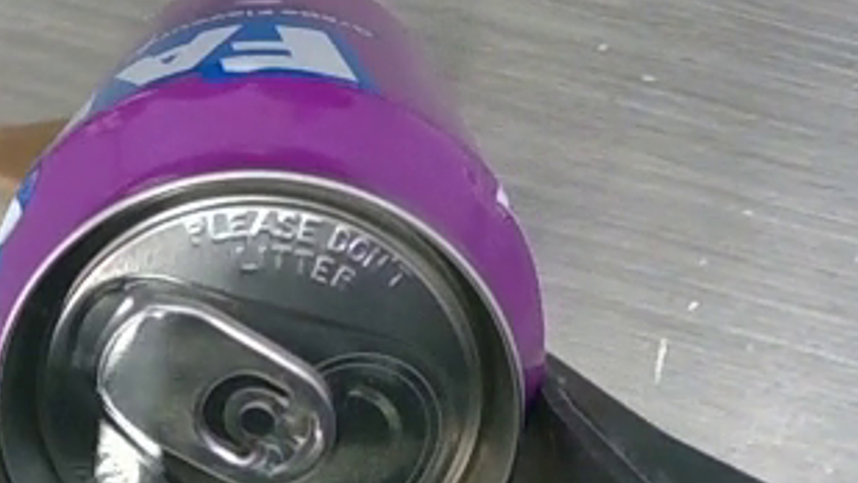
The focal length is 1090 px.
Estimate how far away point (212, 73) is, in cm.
12.5
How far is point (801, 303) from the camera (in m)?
0.420
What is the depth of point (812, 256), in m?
0.418
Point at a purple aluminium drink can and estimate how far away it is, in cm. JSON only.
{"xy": [265, 320], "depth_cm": 11.2}
